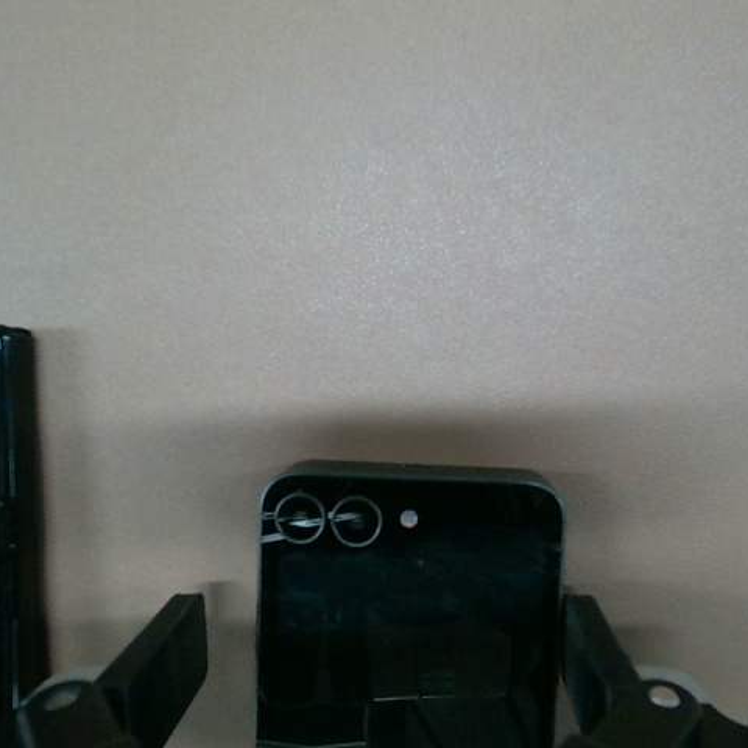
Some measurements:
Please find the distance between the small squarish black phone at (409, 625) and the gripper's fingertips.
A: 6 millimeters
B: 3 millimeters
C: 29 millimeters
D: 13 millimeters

C

